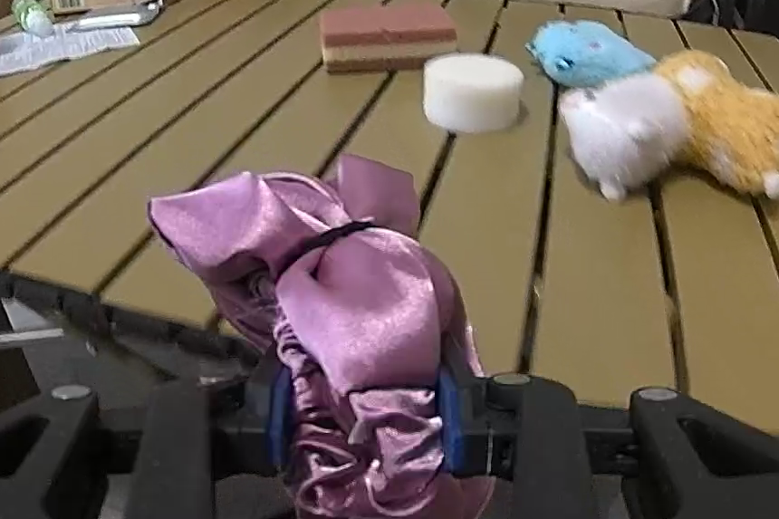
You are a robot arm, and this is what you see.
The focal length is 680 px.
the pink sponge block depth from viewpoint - 0.489 m
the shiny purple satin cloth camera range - 0.126 m
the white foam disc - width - 0.062 m
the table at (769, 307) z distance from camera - 0.255 m
